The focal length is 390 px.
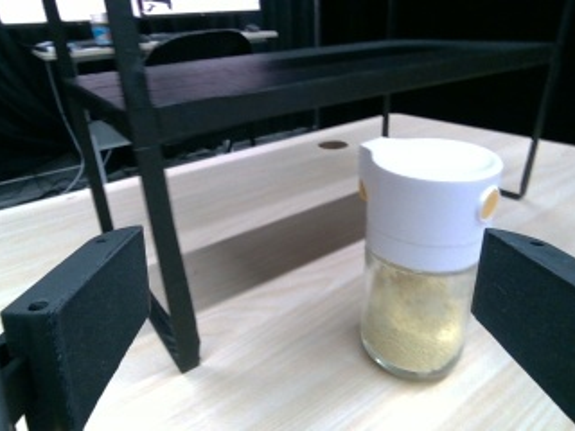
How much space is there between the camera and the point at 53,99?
2.41 metres

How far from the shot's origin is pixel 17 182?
2.52 metres

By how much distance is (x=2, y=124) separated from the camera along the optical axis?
229.0cm

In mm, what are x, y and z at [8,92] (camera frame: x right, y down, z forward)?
(-1650, -728, 2234)

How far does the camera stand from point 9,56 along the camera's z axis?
86.65 inches

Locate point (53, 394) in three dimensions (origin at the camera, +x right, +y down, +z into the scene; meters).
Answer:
(-0.039, 0.030, 0.063)

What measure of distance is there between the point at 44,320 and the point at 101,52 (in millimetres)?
1958

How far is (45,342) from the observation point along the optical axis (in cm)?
6.1

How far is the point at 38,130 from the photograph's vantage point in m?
2.43

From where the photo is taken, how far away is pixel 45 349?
0.06 meters

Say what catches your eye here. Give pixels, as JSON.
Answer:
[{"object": "shaker", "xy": [423, 257]}]

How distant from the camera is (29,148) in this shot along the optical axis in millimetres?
2458
